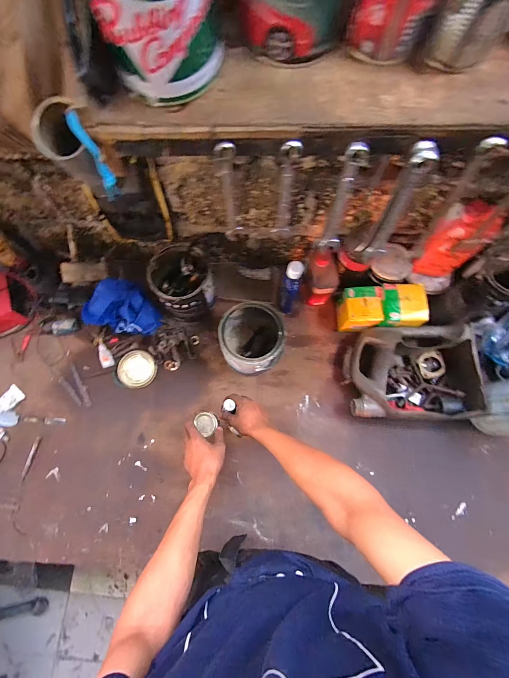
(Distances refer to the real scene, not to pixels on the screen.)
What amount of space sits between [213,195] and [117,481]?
71.8 centimetres

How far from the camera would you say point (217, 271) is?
0.907 meters

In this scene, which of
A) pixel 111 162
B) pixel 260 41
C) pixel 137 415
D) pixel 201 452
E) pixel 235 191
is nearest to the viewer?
pixel 260 41

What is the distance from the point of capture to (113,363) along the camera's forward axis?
0.796 m

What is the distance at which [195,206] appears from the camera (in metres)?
0.708

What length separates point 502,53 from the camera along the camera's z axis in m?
0.340

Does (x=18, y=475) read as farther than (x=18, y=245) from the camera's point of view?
No

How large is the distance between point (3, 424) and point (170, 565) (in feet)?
2.112

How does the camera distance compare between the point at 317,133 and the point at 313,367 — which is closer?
the point at 317,133

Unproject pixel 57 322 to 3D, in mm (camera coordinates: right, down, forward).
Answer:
(-564, -44, 832)

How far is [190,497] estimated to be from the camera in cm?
49.5

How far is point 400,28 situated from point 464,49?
0.068 m

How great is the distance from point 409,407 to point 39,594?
1.615 m

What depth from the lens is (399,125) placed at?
31.5 centimetres

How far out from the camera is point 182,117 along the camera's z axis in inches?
12.37

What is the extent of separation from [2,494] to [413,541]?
902 millimetres

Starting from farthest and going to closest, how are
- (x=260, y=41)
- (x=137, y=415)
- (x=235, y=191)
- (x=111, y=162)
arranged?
(x=137, y=415) > (x=235, y=191) > (x=111, y=162) > (x=260, y=41)

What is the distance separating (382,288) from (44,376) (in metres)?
0.930

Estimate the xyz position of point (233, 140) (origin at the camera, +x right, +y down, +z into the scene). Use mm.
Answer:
(-23, -200, 320)

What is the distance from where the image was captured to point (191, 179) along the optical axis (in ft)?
2.083

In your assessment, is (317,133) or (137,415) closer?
(317,133)

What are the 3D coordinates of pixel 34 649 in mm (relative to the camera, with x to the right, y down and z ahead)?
(-885, 1254, 1066)

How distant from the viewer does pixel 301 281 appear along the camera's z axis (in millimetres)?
853
